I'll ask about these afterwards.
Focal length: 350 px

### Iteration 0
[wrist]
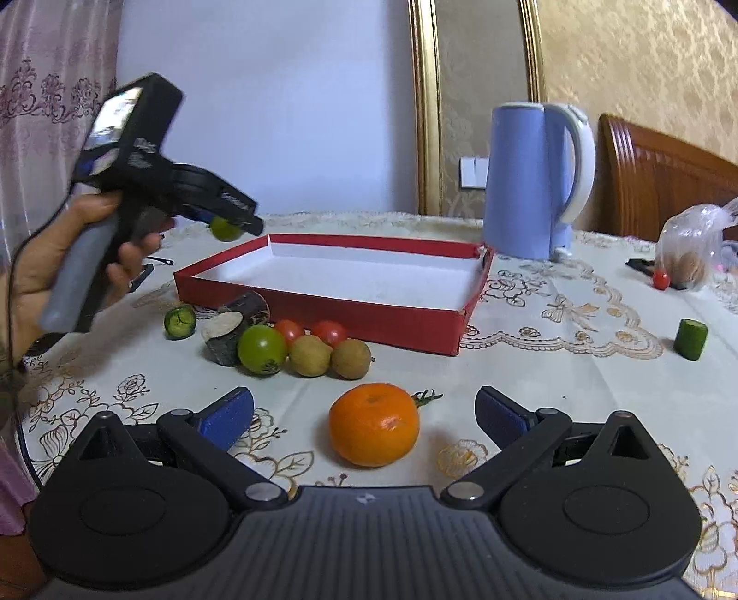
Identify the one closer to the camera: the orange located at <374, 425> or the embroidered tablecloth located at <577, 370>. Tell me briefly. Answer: the orange

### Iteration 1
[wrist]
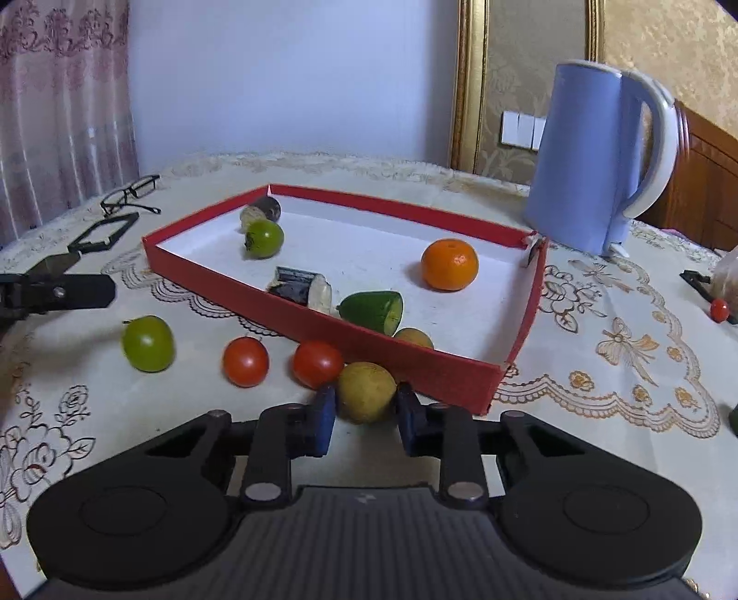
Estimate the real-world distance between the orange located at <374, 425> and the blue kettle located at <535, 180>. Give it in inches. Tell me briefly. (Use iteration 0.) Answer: About 16.7 in, straight-line.
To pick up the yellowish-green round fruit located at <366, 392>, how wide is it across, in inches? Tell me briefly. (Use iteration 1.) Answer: Roughly 0.9 in.
